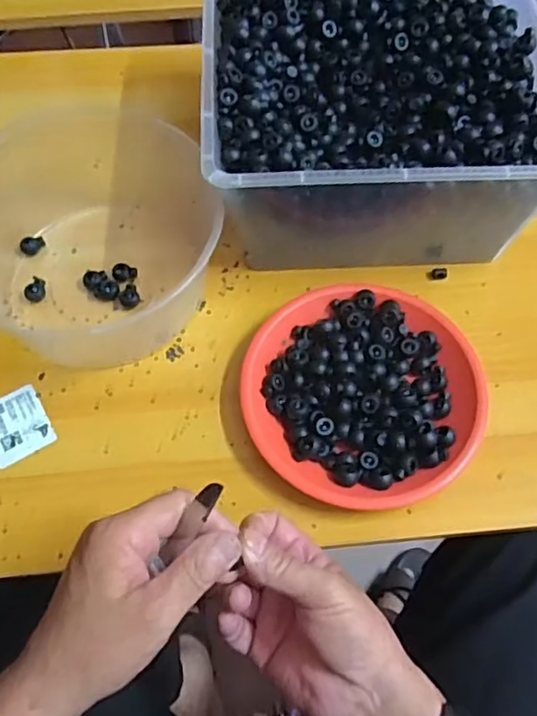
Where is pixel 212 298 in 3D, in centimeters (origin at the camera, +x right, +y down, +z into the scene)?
(-5.1, -5.5, 56.3)

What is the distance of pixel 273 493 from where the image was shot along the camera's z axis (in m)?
0.485

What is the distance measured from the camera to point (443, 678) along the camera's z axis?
0.477 meters

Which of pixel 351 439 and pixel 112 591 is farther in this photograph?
pixel 351 439

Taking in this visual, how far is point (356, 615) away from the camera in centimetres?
34.2

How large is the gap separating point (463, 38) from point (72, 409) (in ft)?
1.527

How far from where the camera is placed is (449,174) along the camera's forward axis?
1.485 feet

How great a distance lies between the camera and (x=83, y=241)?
593 millimetres

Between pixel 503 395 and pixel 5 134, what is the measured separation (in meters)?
0.559

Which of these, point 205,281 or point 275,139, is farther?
point 205,281

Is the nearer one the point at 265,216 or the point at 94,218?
the point at 265,216

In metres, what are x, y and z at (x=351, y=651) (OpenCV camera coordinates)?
(0.045, 0.161, 0.335)

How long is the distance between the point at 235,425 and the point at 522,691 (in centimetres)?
28.9

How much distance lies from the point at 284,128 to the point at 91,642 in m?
0.387

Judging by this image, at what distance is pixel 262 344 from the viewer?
0.516m

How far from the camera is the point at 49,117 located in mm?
665

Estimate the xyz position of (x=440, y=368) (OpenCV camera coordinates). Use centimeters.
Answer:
(14.6, 0.9, 51.2)

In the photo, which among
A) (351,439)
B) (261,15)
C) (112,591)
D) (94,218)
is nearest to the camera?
(112,591)

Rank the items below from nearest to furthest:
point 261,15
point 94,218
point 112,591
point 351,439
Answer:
point 112,591, point 351,439, point 261,15, point 94,218

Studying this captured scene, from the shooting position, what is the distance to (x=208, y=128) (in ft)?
1.536

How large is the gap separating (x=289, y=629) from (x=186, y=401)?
0.686 feet

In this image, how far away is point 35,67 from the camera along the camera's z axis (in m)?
0.701

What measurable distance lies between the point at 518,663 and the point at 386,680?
0.547 ft
